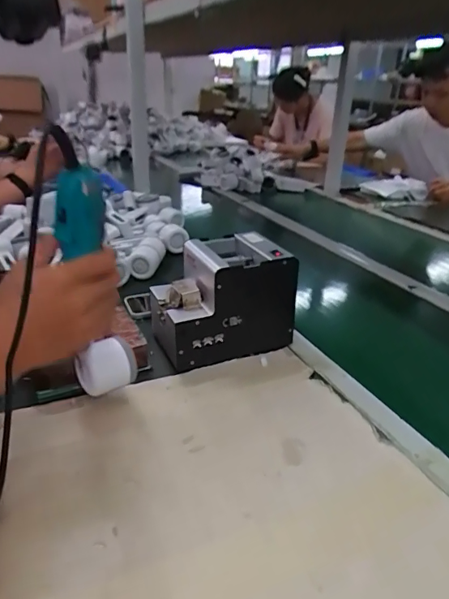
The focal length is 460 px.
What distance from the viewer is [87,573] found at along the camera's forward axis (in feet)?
1.225

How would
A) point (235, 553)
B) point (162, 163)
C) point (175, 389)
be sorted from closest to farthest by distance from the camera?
1. point (235, 553)
2. point (175, 389)
3. point (162, 163)

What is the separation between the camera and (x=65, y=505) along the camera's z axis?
429 millimetres

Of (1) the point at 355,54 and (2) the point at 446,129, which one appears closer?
(1) the point at 355,54

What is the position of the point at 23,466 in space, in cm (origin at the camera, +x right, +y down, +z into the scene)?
(-20.7, 17.1, 47.7)

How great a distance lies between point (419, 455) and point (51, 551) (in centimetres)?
36.8

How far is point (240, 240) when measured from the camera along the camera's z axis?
70.2 cm

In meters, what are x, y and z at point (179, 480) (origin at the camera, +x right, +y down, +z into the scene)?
(-0.045, 0.182, 0.467)

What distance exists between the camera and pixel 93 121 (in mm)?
2012

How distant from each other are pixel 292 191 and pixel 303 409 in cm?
113.2

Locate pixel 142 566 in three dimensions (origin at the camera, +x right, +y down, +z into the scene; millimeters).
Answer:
(-68, 221, 385)

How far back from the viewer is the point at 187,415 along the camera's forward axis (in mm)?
551

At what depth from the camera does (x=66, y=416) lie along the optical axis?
21.46 inches

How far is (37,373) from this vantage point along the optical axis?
0.578m

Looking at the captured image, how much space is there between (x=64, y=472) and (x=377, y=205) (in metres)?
1.182

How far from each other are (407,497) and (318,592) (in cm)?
13.0

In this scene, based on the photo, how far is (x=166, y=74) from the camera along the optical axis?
2.583 m

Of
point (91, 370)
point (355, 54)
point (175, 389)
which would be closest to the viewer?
point (91, 370)

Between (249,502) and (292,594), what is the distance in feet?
0.309

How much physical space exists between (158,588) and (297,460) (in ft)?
0.624

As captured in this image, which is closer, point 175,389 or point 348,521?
point 348,521

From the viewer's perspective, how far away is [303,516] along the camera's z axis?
17.12 inches

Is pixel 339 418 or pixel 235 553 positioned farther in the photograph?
pixel 339 418
